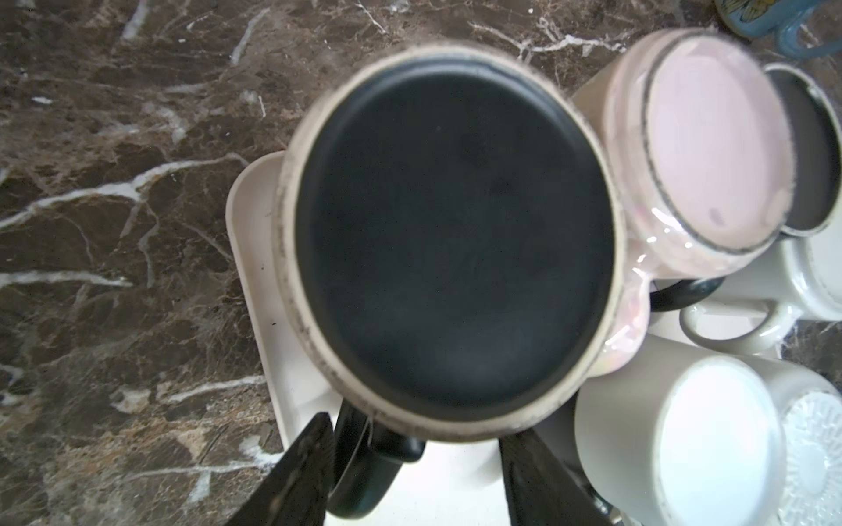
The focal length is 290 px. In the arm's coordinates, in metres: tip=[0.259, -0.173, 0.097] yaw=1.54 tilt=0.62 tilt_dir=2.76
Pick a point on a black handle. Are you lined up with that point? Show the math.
Black handle: at (682, 294)
Going straight down, the gripper lands at: (414, 434)
Gap right in the image ≈ 0.145 m
Gap up in the image ≈ 0.042 m
Image right, in the arm's axes = (cos(yaw), sin(yaw)) = (cos(1.54), sin(1.54)) = (0.031, 1.000)
Image up, in the arm's axes = (-sin(yaw), cos(yaw)) = (-1.000, 0.031)
Move = gap right * image right + gap up * image up = 0.145 * (0.031, 1.000) + 0.042 * (-1.000, 0.031) = (-0.038, 0.146) m
Target = tip + move = (0.259, -0.173) + (-0.038, 0.146) = (0.221, -0.027) m
Distance to move = sqrt((-0.038)^2 + 0.146^2) = 0.151 m
Lined up (within 0.02 m)? 0.151 >= 0.02, so no
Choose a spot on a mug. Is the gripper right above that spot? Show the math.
Mug: at (682, 108)
Going straight down, the gripper lands at: (414, 434)
Gap right in the image ≈ 0.083 m
Gap up in the image ≈ 0.098 m
Image right, in the arm's axes = (cos(yaw), sin(yaw)) = (cos(1.54), sin(1.54)) = (0.031, 1.000)
Image up, in the arm's axes = (-sin(yaw), cos(yaw)) = (-1.000, 0.031)
Move = gap right * image right + gap up * image up = 0.083 * (0.031, 1.000) + 0.098 * (-1.000, 0.031) = (-0.095, 0.086) m
Target = tip + move = (0.259, -0.173) + (-0.095, 0.086) = (0.164, -0.087) m
Distance to move = sqrt((-0.095)^2 + 0.086^2) = 0.128 m
Lined up (within 0.02 m)? 0.128 >= 0.02, so no
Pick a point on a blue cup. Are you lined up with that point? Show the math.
Blue cup: at (752, 19)
Going straight down, the gripper lands at: (414, 434)
Gap right in the image ≈ 0.340 m
Gap up in the image ≈ 0.281 m
Image right, in the arm's axes = (cos(yaw), sin(yaw)) = (cos(1.54), sin(1.54)) = (0.031, 1.000)
Image up, in the arm's axes = (-sin(yaw), cos(yaw)) = (-1.000, 0.031)
Move = gap right * image right + gap up * image up = 0.340 * (0.031, 1.000) + 0.281 * (-1.000, 0.031) = (-0.270, 0.349) m
Target = tip + move = (0.259, -0.173) + (-0.270, 0.349) = (-0.011, 0.176) m
Distance to move = sqrt((-0.270)^2 + 0.349^2) = 0.441 m
Lined up (within 0.02 m)? 0.441 >= 0.02, so no
